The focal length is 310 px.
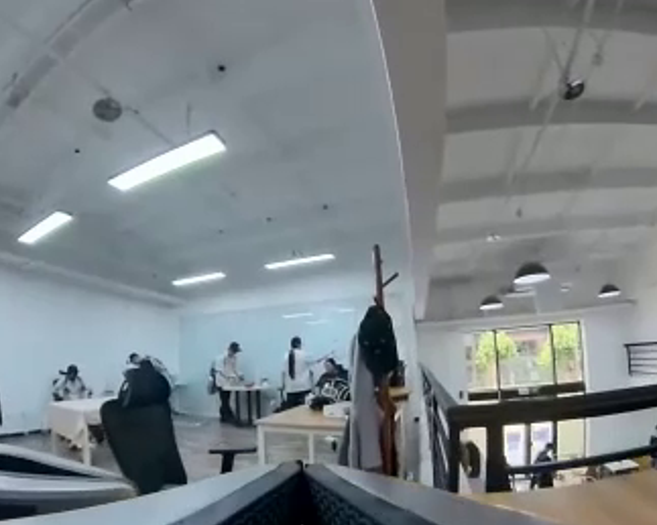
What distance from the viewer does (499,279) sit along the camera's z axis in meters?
6.491

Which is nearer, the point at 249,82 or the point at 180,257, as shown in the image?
the point at 249,82

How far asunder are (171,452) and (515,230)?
5.963 meters

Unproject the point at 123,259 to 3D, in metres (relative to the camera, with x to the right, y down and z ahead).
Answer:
(-3.848, -0.160, 5.065)

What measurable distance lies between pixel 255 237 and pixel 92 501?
218.65 inches

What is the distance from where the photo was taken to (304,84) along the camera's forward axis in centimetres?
265.3

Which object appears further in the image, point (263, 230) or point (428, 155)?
point (263, 230)

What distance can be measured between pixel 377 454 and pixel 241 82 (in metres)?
2.952

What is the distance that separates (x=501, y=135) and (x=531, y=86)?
0.722m

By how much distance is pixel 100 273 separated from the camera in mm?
4614

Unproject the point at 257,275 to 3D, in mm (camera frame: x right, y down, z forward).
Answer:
(-1367, 239, 5777)

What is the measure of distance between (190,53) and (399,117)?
1.992 metres

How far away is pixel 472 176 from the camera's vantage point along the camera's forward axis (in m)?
4.222

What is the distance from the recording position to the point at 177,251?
5592 mm

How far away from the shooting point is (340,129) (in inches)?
128.00

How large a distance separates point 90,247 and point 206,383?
333.7 centimetres

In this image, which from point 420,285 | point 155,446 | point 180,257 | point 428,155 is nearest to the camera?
point 155,446

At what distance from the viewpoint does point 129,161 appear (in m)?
3.141

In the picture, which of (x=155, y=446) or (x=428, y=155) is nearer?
(x=155, y=446)

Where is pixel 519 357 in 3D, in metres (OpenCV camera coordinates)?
(4.249, 1.946, 5.984)

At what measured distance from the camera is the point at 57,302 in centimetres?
394.9

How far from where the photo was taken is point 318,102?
2876mm

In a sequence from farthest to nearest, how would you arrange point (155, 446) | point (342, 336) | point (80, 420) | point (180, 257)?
point (180, 257) → point (342, 336) → point (80, 420) → point (155, 446)
